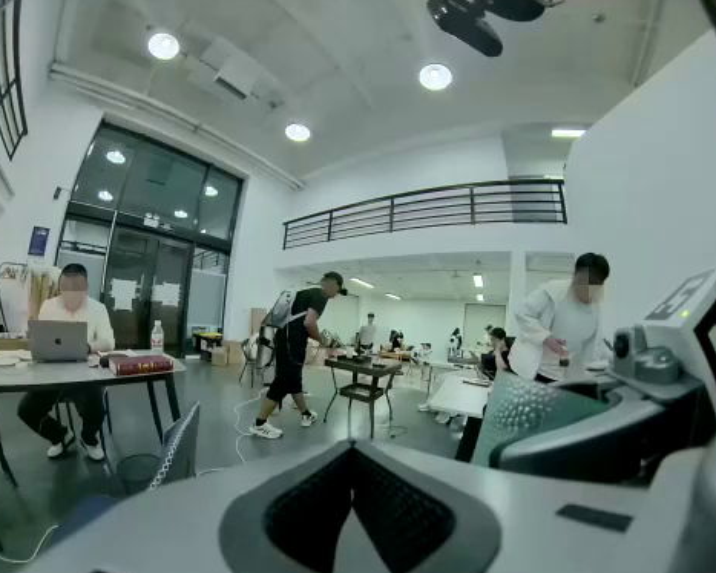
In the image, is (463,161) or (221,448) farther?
(463,161)

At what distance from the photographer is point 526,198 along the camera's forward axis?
338.6 centimetres

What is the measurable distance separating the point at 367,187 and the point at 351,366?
4387mm

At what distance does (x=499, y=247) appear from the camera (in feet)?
11.021

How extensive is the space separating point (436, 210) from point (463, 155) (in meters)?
1.320

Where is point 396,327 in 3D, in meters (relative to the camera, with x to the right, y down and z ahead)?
(1.287, 1.336, 7.551)

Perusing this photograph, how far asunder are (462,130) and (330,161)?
314.1 centimetres

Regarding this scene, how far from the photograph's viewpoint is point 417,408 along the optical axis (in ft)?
9.074

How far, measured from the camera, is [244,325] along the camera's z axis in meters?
5.150

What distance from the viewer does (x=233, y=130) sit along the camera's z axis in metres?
4.575

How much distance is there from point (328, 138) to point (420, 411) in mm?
5731

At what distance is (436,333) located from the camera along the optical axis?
684.3 centimetres

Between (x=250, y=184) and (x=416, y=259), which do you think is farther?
(x=250, y=184)

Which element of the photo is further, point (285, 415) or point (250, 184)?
point (250, 184)

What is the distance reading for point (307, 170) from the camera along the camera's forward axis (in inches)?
239.29

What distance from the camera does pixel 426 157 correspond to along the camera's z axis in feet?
14.996

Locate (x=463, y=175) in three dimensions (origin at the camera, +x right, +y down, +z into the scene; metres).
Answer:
(1.975, -2.142, 4.093)
